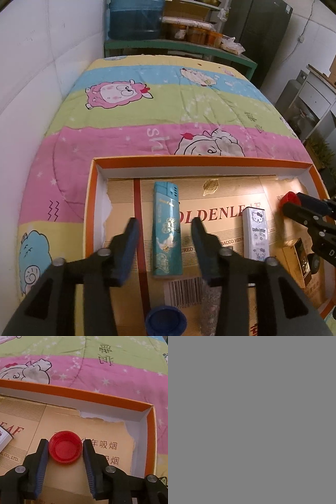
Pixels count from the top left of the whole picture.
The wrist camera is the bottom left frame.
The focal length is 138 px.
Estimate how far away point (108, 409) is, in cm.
13.3
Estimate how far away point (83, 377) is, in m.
0.182
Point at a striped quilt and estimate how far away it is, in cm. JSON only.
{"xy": [84, 344], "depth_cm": 22.7}
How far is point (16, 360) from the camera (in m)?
0.218
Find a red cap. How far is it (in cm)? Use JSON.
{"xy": [65, 447], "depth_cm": 12.3}
